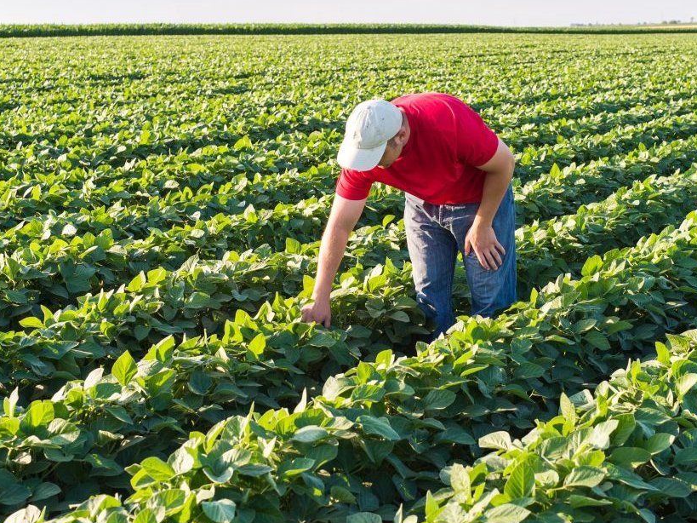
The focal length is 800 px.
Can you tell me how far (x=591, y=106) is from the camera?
45.5 ft

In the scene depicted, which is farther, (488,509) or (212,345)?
(212,345)

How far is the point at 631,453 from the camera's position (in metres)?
2.55

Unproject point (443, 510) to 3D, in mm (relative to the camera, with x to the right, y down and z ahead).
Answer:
(272, 709, 2270)

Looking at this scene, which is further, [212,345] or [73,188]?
[73,188]

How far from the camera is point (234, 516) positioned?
89.7 inches

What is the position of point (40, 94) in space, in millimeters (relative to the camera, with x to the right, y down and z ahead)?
(-6290, -3416, 16637)

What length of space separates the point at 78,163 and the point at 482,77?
42.3 feet

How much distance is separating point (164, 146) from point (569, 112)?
6914 mm

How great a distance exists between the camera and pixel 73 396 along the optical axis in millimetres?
3048

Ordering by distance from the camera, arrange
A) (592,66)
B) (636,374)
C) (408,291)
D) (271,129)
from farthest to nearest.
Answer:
(592,66), (271,129), (408,291), (636,374)

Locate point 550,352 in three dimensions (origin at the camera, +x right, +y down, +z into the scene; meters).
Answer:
(0.97, 0.44, 3.82)

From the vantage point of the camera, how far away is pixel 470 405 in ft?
10.8

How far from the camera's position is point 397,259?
5528 mm

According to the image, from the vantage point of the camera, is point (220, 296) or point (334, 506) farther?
point (220, 296)

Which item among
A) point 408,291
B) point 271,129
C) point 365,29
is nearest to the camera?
point 408,291

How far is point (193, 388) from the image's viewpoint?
3.32 m

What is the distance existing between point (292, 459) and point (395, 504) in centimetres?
60

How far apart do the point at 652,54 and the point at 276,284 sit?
28206 mm

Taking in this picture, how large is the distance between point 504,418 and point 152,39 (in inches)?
1379

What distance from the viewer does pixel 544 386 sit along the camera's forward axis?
3.76 meters

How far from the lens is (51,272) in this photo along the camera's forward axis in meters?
4.86

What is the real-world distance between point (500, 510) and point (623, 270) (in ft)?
8.53
